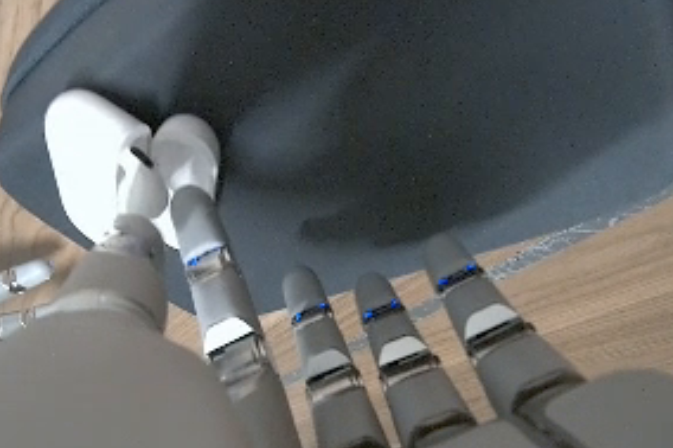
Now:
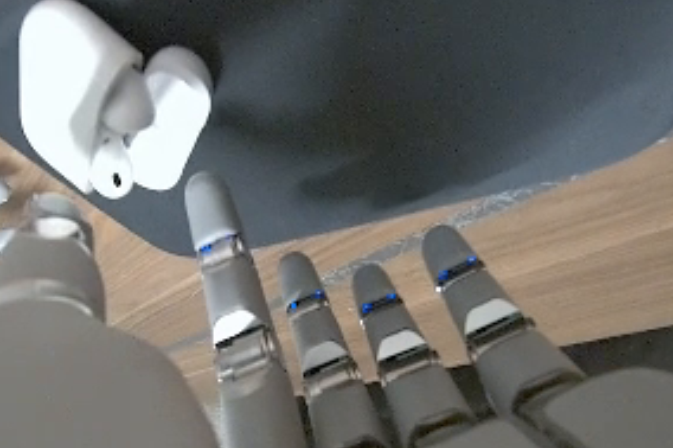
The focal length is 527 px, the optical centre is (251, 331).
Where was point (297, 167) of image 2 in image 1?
[310, 229]
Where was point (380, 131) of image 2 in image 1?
[384, 191]
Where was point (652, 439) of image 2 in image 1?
on the gripper
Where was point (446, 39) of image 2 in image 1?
[433, 102]
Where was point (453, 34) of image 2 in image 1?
[439, 98]
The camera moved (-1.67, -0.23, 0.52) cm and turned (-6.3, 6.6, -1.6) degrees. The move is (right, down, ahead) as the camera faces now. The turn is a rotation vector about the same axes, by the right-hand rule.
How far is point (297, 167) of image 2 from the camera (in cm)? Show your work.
In image 1: (310, 229)
Lens distortion: small, but non-square pixels can throw off triangulation
Depth by eye ≈ 20.1 cm
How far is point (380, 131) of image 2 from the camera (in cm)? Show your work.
In image 1: (384, 191)
Lens distortion: small, but non-square pixels can throw off triangulation
Depth by eye ≈ 18.0 cm
